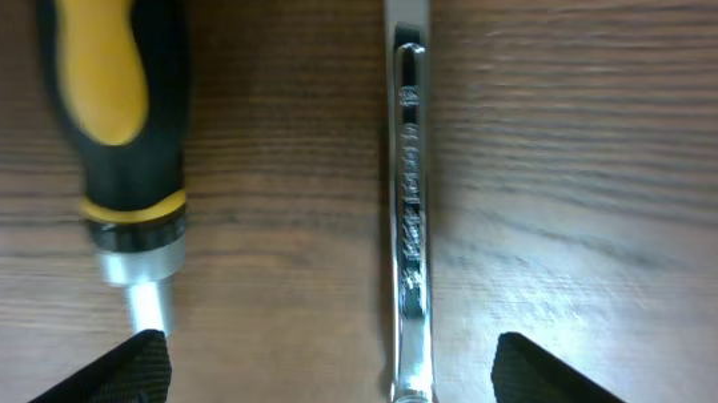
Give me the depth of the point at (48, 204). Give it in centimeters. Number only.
12.3
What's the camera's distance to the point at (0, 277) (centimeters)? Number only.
13.2
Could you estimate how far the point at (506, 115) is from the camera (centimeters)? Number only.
10.9
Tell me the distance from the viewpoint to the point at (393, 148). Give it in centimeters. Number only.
11.0
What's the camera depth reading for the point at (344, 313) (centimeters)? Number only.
13.1
